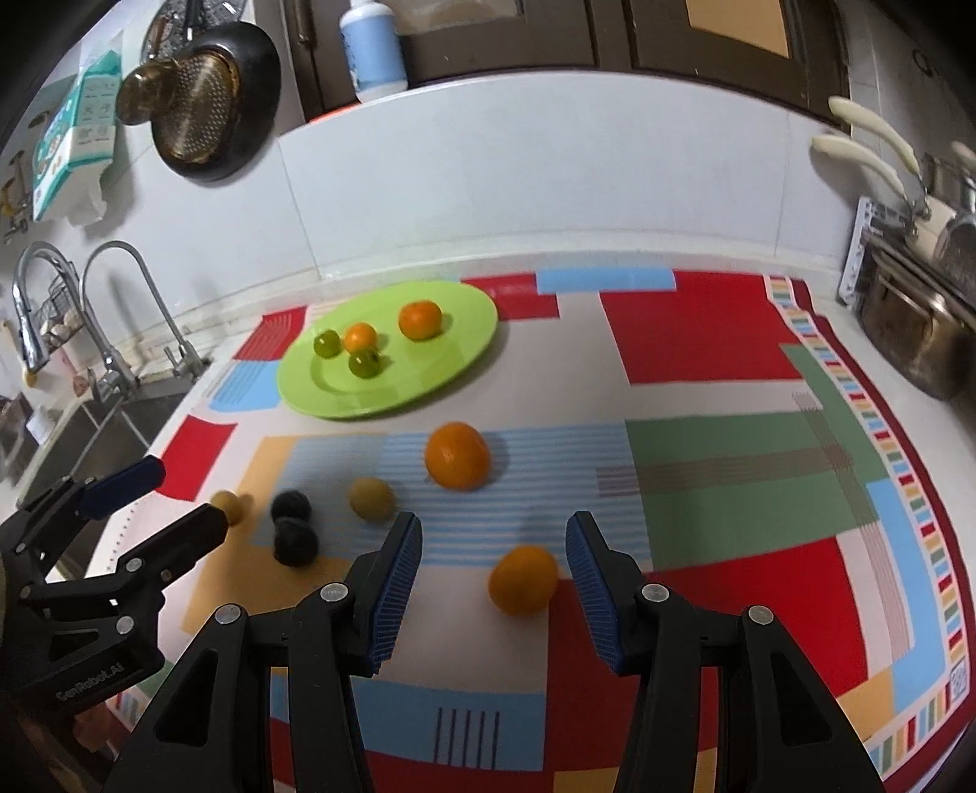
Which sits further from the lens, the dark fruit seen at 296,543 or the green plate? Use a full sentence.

Of the green plate and the dark fruit seen at 296,543, the more remote from the camera is the green plate.

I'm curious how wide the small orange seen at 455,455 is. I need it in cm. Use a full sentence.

The small orange seen at 455,455 is approximately 3.9 cm in width.

